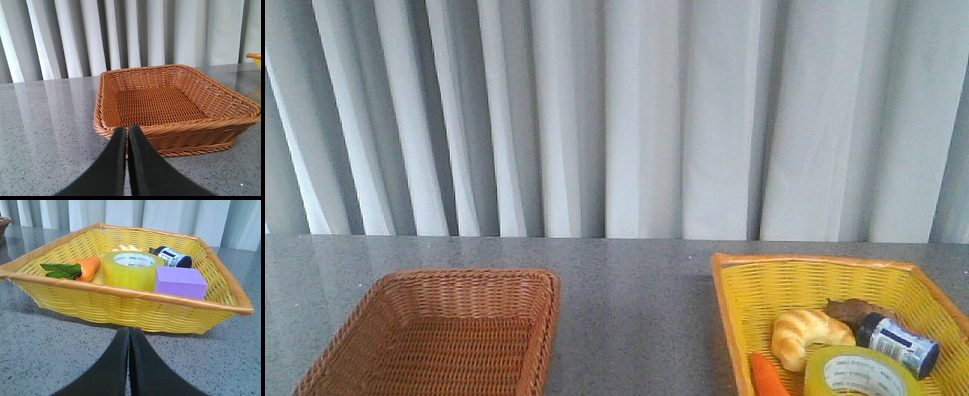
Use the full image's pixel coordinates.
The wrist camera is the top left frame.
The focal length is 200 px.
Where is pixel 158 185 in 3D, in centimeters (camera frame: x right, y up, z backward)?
(0.8, -3.0, -6.2)

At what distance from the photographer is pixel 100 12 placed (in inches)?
28.44

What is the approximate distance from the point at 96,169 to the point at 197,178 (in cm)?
23.4

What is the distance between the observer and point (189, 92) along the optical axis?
48.5cm

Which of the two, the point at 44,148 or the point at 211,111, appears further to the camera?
the point at 211,111

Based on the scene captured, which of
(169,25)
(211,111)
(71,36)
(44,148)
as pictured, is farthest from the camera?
(169,25)

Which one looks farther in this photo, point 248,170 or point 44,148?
point 44,148

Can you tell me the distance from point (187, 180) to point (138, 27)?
28.48 inches

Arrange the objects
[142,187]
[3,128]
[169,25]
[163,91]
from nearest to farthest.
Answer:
1. [142,187]
2. [3,128]
3. [163,91]
4. [169,25]

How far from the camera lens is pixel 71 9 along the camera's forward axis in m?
0.694

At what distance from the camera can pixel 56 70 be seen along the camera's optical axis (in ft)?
2.481

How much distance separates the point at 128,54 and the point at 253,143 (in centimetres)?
54.1

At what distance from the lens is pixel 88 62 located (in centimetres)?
78.8

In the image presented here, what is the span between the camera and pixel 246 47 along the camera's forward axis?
0.789 metres

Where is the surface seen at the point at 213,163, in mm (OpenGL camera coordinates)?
(116, -106, -285)

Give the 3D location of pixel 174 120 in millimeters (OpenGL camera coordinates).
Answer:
(85, -61, -391)

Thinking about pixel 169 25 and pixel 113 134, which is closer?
pixel 113 134

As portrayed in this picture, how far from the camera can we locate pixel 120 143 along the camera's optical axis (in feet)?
0.300

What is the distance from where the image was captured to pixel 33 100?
569mm

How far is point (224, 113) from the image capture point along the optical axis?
1.159ft

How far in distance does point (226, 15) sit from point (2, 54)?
2.740ft

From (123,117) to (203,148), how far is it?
0.171 meters

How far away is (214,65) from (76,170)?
2.295 ft
